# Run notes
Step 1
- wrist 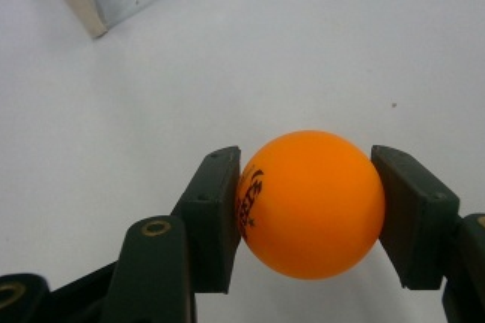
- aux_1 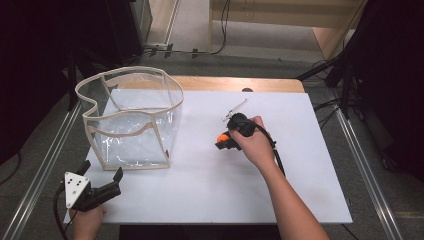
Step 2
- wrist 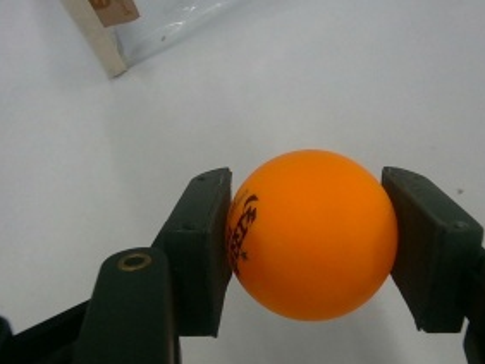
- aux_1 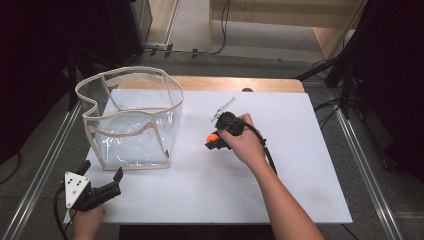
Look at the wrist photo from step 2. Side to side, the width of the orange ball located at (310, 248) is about 41 mm.
